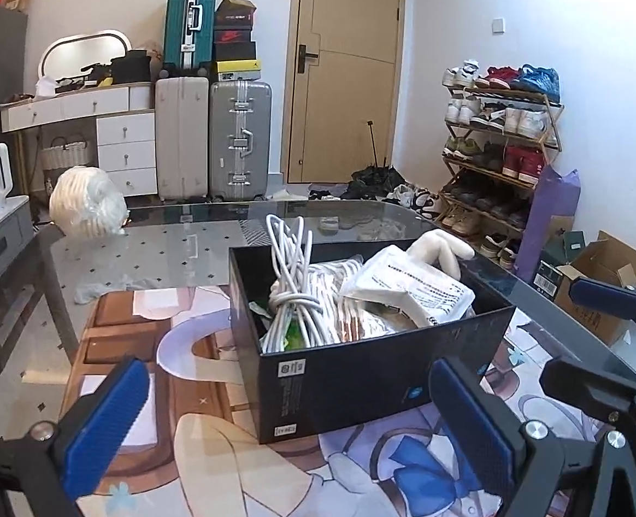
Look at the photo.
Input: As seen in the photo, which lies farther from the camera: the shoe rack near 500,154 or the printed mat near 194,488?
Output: My answer is the shoe rack.
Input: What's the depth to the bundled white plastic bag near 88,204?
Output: 36.3 centimetres from the camera.
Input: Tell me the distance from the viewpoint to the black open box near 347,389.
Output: 17.4 centimetres.
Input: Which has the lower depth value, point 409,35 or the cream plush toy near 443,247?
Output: Pretty sure it's the cream plush toy near 443,247.
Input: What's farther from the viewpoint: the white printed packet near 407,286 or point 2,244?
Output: Looks like point 2,244.
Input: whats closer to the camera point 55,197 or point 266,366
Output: point 266,366
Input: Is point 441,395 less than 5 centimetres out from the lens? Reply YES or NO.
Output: NO.
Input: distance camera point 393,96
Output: 248.1 centimetres.
